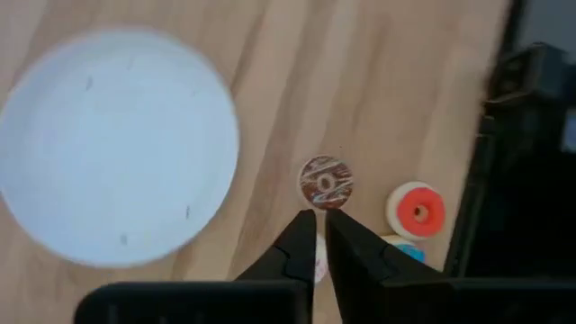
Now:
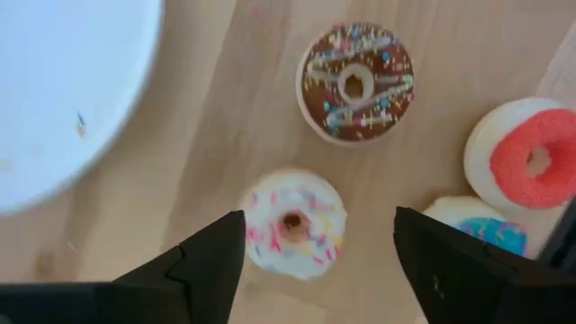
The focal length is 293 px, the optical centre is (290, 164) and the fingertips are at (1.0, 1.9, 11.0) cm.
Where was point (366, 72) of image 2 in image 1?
[330, 177]
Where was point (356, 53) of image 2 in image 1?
[323, 169]
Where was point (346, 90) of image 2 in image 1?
[322, 185]
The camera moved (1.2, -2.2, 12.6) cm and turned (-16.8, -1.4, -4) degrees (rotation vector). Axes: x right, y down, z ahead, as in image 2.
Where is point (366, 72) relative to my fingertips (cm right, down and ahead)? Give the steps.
Match in image 1: (330, 177)
Lens distortion: small
With the camera's turn undone = (330, 177) rotated by (16.8, 1.4, 4) degrees = (341, 93)
Parallax in x = 341 - 366 = -25 px
Pixels from centre = 341 - 290 = 51 px
Depth = (focal length * move right - pixels from centre * move ahead) / parallax = (293 * 1.2 - 51 * 12.6) / (-25) = (351.6 - 642.6) / (-25) = -291 / (-25) = 11.6 cm
Right of the camera = (x - centre x) * depth / focal length = (366 - 290) * 11.6 / 293 = 3.0 cm
Down from the camera = (y - centre y) * depth / focal length = (72 - 164) * 11.6 / 293 = -3.6 cm
From the fingertips = (right, down, depth) - fingertips = (3.0, -3.6, 11.6) - (1.0, 1.9, 11.0) = (2.0, -5.5, 0.6) cm
Would the fingertips close on that exact spot? no
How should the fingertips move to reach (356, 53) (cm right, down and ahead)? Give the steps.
Match in image 1: (323, 169)
Lens distortion: small
With the camera's turn undone = (323, 169) rotated by (16.8, 1.4, 4) degrees = (334, 84)
Parallax in y = 84 - 53 = 31 px
Pixels from centre = 84 - 164 = -80 px
Depth = (focal length * move down - pixels from centre * move ahead) / parallax = (293 * (-2.2) - (-80) * 12.6) / 31 = (-644.6 - (-1008)) / 31 = 363.4 / 31 = 11.7 cm
Right of the camera = (x - centre x) * depth / focal length = (356 - 290) * 11.7 / 293 = 2.6 cm
Down from the camera = (y - centre y) * depth / focal length = (53 - 164) * 11.7 / 293 = -4.4 cm
From the fingertips = (right, down, depth) - fingertips = (2.6, -4.4, 11.7) - (1.0, 1.9, 11.0) = (1.6, -6.3, 0.7) cm
Would the fingertips close on that exact spot? no
